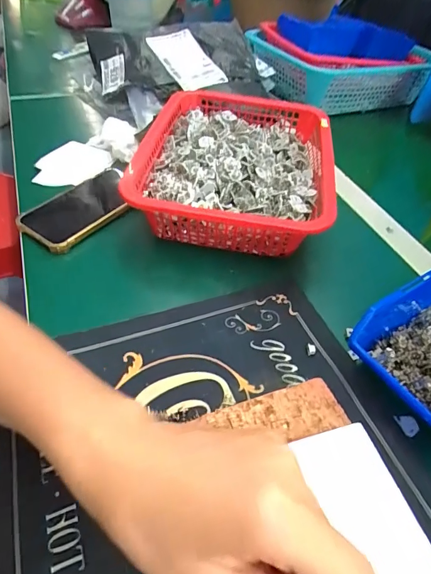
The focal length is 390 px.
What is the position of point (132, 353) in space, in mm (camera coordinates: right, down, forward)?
(-71, 58, 333)

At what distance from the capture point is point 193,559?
0.447 feet

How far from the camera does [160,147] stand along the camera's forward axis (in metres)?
0.47

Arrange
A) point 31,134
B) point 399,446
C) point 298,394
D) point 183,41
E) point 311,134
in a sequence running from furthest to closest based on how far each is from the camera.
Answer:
point 31,134 → point 183,41 → point 311,134 → point 399,446 → point 298,394

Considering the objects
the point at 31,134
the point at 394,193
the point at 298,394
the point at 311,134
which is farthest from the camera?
the point at 394,193

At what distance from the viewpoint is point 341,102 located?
690 millimetres

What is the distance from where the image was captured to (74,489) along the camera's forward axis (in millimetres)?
168

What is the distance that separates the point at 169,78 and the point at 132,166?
22.1 cm

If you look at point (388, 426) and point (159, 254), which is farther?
point (159, 254)

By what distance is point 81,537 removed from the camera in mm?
239

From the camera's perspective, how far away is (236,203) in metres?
0.40

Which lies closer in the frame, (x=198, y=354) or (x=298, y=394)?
(x=298, y=394)

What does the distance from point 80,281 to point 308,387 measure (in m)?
0.40

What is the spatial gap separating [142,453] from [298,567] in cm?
7.3

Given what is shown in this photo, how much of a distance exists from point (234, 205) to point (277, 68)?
0.41 metres

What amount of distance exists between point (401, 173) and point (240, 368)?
2.220 ft

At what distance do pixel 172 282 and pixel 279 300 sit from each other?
0.778 feet

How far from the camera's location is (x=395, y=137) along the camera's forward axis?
29.74 inches

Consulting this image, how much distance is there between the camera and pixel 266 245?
0.40 m

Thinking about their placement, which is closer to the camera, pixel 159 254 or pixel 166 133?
pixel 166 133

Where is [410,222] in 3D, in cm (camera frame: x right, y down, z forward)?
(43.6, -14.5, 86.3)

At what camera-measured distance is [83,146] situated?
1.824 feet

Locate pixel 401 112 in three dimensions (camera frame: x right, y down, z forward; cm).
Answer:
(35.3, -33.0, 73.2)
